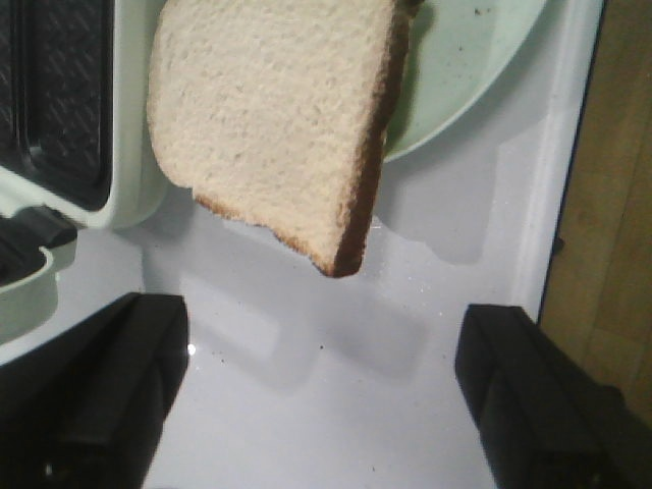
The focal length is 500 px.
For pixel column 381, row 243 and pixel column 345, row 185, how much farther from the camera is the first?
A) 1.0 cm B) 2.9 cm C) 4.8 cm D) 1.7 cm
C) 4.8 cm
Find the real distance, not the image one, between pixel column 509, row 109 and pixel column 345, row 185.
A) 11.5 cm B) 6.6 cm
B) 6.6 cm
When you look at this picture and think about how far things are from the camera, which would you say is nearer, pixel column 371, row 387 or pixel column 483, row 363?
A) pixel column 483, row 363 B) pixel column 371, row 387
A) pixel column 483, row 363
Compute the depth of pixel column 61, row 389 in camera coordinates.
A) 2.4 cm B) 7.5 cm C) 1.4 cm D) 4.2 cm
B) 7.5 cm
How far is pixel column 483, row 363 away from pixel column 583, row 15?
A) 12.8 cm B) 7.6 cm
A) 12.8 cm
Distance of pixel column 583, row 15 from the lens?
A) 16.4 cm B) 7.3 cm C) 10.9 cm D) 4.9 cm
A) 16.4 cm
